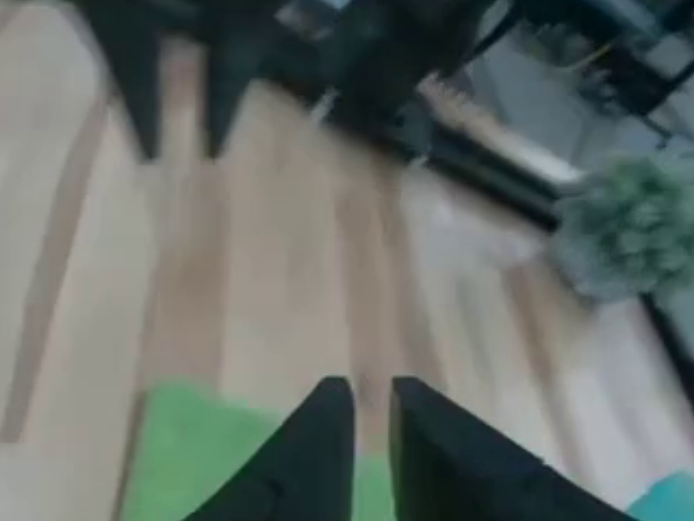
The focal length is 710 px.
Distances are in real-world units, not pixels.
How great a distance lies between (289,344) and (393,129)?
0.303 metres

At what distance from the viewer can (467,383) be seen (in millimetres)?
510

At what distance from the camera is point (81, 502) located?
0.918 ft

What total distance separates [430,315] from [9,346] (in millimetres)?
314

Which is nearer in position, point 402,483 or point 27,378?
point 402,483

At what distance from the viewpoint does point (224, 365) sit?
0.377 meters

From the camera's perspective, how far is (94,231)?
0.379 meters

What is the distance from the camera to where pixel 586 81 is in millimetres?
3517

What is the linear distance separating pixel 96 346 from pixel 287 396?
0.110 meters

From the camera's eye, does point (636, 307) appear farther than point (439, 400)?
Yes

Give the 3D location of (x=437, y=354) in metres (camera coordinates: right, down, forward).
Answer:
(0.063, 0.068, 0.509)

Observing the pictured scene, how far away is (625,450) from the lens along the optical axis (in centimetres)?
58.9

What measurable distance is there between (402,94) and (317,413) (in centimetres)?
56.9

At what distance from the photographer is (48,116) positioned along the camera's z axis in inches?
16.33

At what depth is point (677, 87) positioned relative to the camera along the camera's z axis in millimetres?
3588

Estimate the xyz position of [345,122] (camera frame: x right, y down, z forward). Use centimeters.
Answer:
(-0.2, -12.5, 64.7)

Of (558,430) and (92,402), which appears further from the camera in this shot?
(558,430)

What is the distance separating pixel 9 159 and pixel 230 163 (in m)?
0.163

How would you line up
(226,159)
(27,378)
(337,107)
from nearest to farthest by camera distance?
(27,378)
(226,159)
(337,107)

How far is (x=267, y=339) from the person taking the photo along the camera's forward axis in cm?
41.0

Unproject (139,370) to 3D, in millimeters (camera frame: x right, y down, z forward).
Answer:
(-103, 54, 340)

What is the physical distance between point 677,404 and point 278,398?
0.498m

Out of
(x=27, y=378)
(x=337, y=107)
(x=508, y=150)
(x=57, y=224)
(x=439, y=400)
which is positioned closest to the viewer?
(x=439, y=400)
